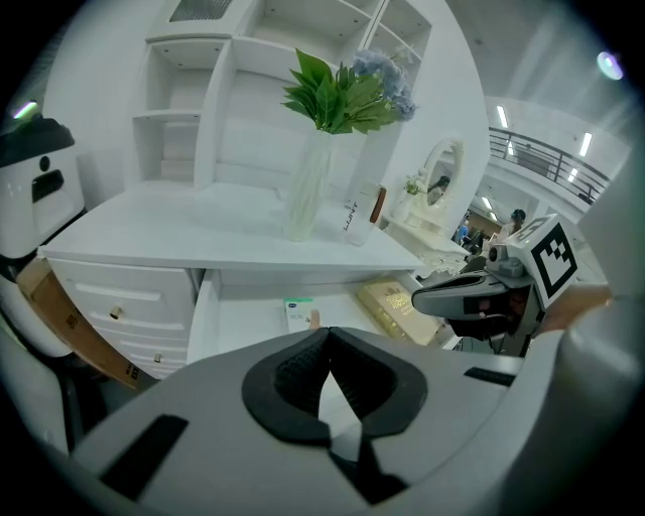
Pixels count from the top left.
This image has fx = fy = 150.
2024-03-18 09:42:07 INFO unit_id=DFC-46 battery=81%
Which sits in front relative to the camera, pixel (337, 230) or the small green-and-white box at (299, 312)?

the small green-and-white box at (299, 312)

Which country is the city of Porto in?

Porto is in Portugal.

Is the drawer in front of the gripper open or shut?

It is open.

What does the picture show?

A gripper faces a white desk with an open drawer holding a couple of boxes, and a vase of flowers stands on top.

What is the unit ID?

DFC-46

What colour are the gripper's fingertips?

The gripper's fingertips are black.

